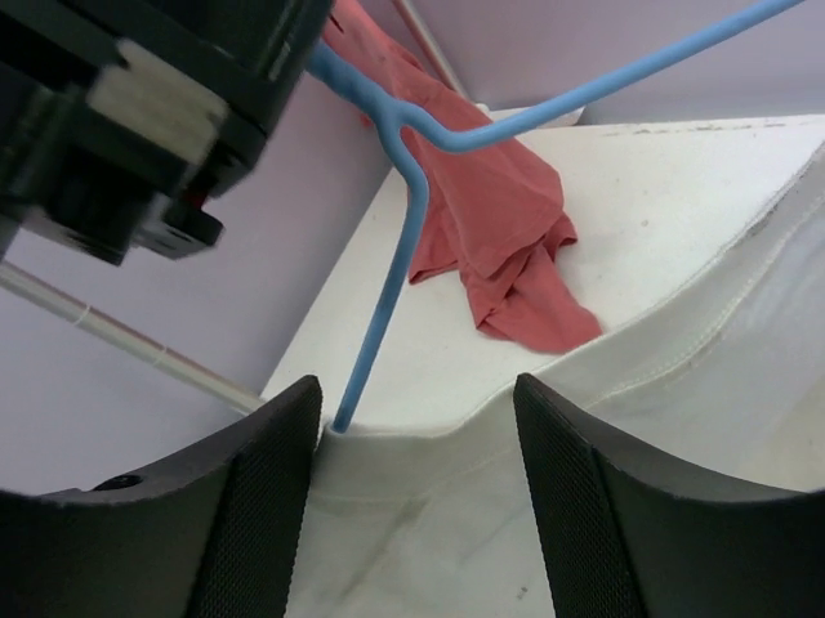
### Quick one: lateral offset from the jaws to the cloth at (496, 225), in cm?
right: 8.0 cm

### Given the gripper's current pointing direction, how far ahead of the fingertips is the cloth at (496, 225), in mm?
338 mm

